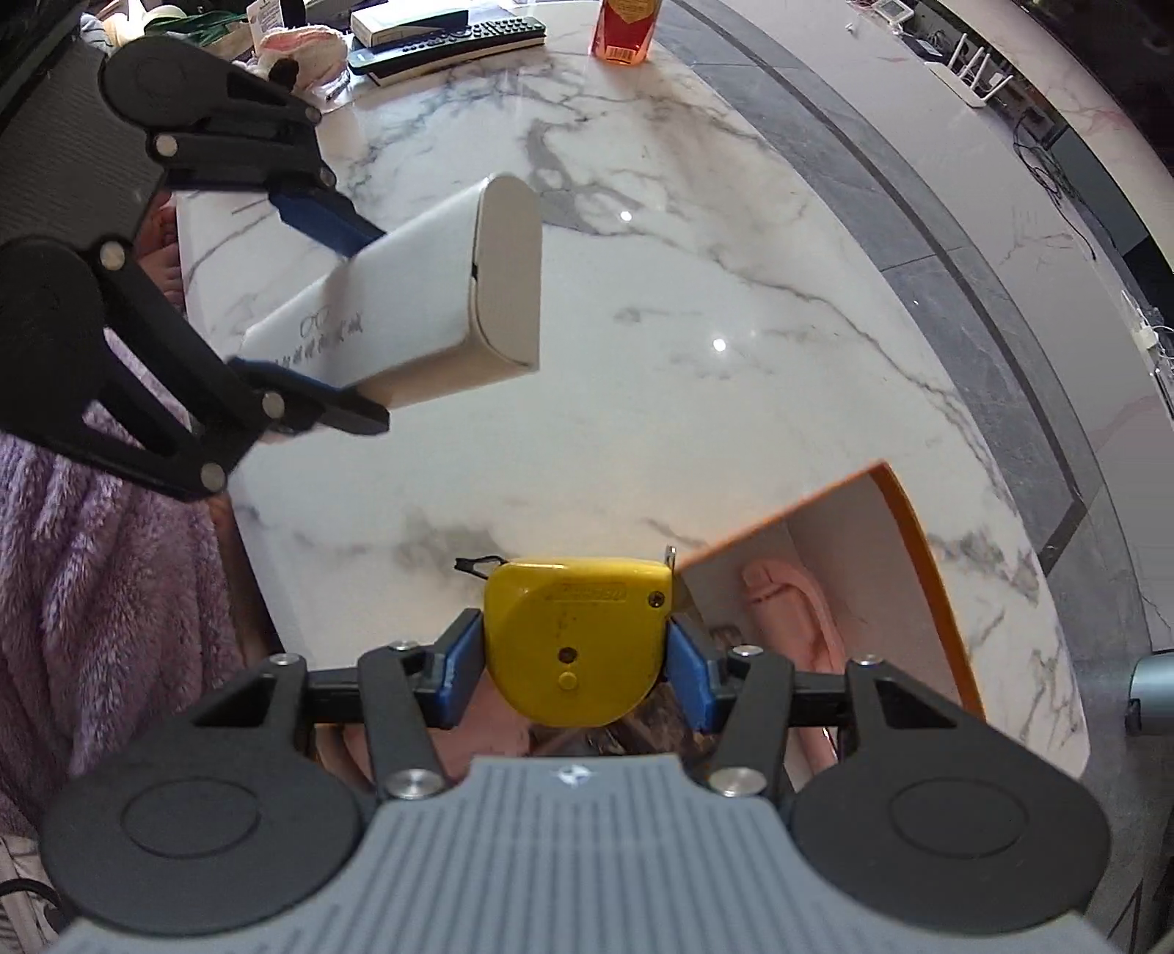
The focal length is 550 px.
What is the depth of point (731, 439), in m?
0.376
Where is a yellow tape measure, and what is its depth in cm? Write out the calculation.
Pixel: (579, 646)
Edge pixels: (578, 558), (578, 728)
Size in pixels = 728 - 558 = 170 px
Physical size ≈ 4.4 cm
Depth = focal length * physical size / size in pixels = 550 * 4.4 / 170 = 14.2 cm
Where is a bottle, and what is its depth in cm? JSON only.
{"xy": [624, 28], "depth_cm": 44.4}
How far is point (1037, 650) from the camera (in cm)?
35.9
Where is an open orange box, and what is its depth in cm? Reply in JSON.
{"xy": [932, 579], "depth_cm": 25.3}
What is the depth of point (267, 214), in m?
0.395
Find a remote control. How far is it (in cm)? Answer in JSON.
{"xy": [447, 40], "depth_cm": 43.8}
